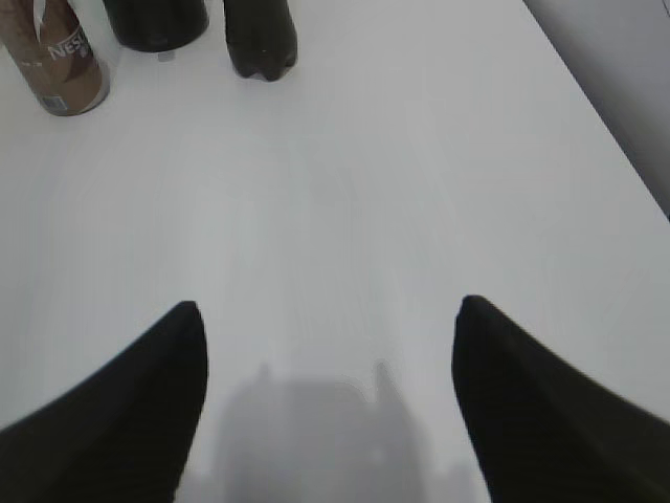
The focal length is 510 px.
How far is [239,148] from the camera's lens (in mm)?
390

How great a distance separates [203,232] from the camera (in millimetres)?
345

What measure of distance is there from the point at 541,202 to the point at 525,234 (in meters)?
0.03

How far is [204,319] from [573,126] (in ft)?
0.99

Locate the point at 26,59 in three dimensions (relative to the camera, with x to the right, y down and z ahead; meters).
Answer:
(-0.223, -0.124, 0.371)

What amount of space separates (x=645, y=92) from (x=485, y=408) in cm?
43.8

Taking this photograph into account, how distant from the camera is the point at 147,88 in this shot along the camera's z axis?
1.435ft

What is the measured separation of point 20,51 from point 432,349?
0.35 meters

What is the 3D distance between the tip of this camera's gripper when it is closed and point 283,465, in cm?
16.7

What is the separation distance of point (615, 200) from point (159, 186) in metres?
0.32

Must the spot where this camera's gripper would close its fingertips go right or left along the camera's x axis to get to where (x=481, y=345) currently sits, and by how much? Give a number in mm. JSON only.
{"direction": "right", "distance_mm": 30}

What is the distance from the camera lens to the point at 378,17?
1.597 feet

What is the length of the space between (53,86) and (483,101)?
0.33m

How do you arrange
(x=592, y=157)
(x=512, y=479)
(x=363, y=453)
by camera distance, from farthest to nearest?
(x=592, y=157) > (x=363, y=453) > (x=512, y=479)

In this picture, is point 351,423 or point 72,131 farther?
point 72,131

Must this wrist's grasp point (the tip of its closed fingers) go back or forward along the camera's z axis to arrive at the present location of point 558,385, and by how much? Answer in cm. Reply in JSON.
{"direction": "back", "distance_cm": 3.9}

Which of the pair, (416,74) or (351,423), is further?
(416,74)

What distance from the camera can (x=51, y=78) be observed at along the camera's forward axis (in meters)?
0.39

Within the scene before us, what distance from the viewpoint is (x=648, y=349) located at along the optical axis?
0.28 metres

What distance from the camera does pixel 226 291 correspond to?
317mm

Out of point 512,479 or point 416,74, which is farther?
point 416,74

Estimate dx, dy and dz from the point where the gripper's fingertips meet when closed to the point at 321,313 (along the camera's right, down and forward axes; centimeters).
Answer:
(-0.8, 2.3, 18.5)

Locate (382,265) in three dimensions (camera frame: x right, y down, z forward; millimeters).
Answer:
(28, 21, 324)

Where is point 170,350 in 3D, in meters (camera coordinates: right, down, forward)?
(-0.031, 0.022, 0.096)

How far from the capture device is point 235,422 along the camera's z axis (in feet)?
0.89

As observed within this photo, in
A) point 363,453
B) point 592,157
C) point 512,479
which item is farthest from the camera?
point 592,157

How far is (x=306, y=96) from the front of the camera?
0.42 meters
